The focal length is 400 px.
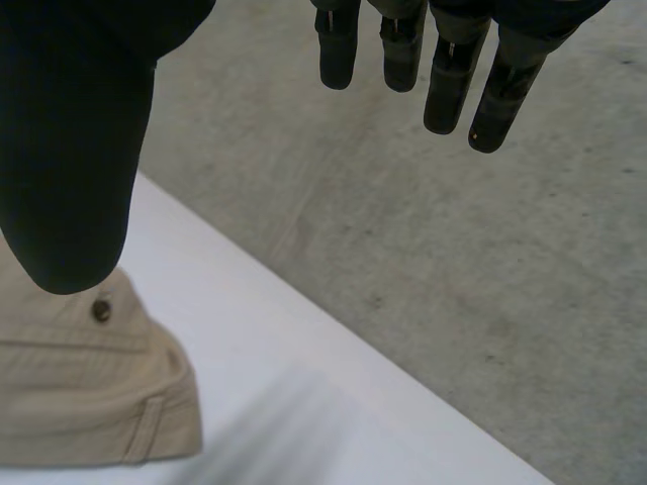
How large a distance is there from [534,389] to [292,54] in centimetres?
69.8

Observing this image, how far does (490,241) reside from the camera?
2.053 feet

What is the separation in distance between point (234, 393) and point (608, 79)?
642 millimetres

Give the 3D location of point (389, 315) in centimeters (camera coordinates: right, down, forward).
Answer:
(12.2, 13.4, 69.6)

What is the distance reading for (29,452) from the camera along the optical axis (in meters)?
0.28

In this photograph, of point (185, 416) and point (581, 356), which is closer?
point (185, 416)

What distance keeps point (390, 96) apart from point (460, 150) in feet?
0.48

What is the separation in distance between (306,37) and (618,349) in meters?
0.70

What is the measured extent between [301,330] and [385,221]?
0.760 feet

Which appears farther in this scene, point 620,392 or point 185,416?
point 620,392

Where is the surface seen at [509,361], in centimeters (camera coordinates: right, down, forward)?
(30.2, 19.5, 63.2)

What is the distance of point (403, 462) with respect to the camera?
1.552 feet

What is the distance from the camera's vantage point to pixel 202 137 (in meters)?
0.81

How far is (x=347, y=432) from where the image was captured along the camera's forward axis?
1.531 ft

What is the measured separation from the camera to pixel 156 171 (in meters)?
0.86

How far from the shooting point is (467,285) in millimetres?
644

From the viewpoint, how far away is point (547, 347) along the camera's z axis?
60.9 centimetres

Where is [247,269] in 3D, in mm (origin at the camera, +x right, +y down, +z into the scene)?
(-131, 54, 718)

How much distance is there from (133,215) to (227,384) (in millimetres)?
375

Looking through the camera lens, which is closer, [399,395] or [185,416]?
[185,416]

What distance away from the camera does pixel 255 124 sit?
75.9 centimetres
